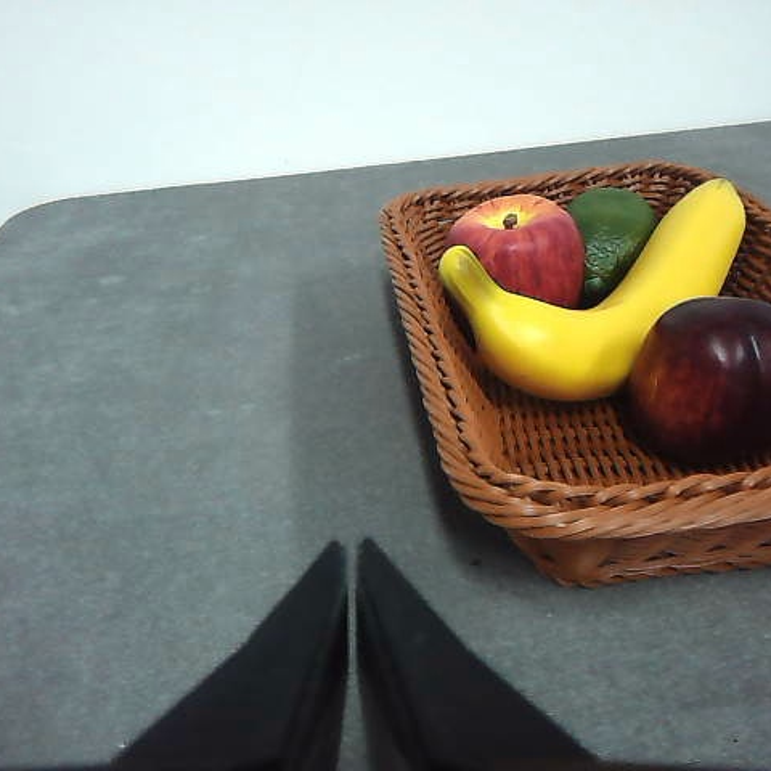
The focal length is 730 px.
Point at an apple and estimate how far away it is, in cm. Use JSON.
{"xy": [527, 241], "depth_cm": 33.6}
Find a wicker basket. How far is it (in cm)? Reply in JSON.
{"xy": [603, 513], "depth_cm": 20.5}
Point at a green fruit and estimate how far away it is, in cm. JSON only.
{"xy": [614, 217], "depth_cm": 38.2}
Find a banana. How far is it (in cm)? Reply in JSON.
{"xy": [562, 354], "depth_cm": 29.8}
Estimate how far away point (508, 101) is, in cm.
68.4
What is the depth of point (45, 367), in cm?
42.7
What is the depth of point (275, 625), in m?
0.093
